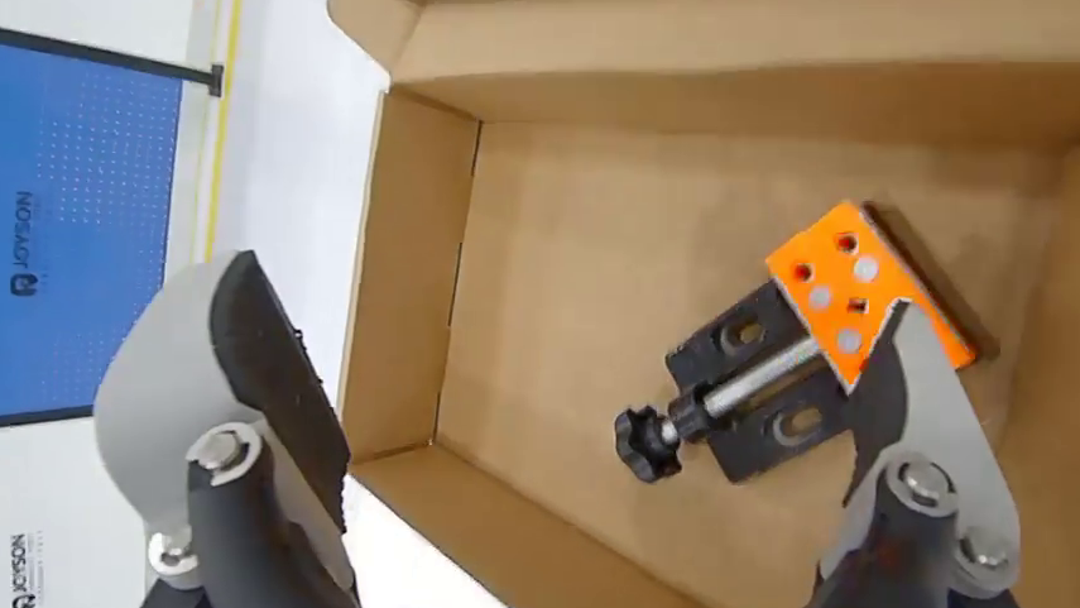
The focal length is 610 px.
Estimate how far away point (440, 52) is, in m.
0.28
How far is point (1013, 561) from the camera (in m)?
0.08
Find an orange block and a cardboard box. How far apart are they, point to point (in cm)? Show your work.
Orange block: pixel (840, 274), depth ≈ 17.8 cm
Cardboard box: pixel (593, 163), depth ≈ 30.4 cm
Offset across the image ≈ 8.9 cm
Depth offset = 30.4 - 17.8 = 12.6 cm
Total distance = sqrt(offset across the image^2 + depth offset^2) = sqrt(8.9^2 + 12.6^2) = 15.4 cm
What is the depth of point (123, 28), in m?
2.26
